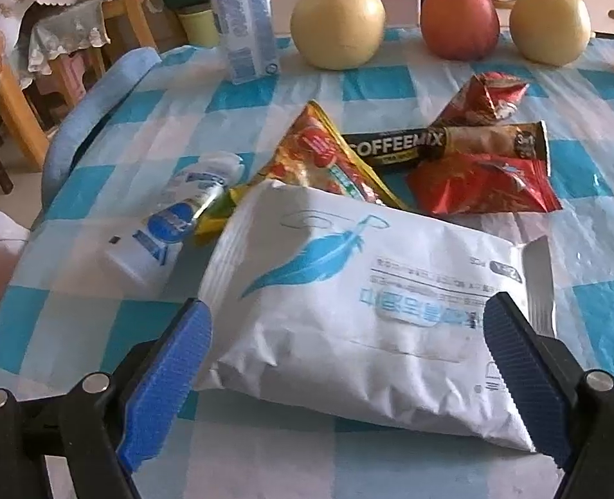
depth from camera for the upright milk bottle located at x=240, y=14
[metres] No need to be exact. 0.27 metres
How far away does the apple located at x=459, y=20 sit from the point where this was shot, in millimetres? 264 millimetres
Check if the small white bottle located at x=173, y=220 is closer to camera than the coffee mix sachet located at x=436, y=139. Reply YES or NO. YES
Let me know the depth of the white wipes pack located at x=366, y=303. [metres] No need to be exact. 0.13 metres
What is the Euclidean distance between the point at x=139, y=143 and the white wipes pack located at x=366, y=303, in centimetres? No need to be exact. 23 centimetres
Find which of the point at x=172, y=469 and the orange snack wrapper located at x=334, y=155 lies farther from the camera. The orange snack wrapper located at x=334, y=155
